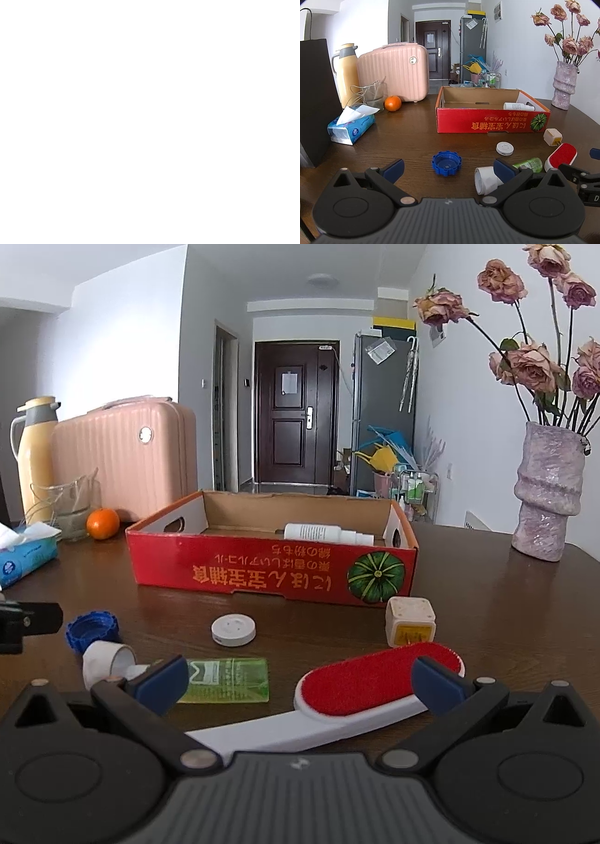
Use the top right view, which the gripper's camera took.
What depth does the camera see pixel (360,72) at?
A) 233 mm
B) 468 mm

B) 468 mm

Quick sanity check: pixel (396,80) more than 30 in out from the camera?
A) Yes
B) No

B) No

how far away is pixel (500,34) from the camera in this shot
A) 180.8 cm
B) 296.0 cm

A) 180.8 cm

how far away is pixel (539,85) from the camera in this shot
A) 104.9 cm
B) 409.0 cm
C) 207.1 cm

A) 104.9 cm

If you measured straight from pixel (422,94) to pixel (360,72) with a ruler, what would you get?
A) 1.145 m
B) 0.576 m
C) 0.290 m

C) 0.290 m

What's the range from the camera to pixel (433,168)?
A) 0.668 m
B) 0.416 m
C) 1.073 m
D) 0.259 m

D) 0.259 m

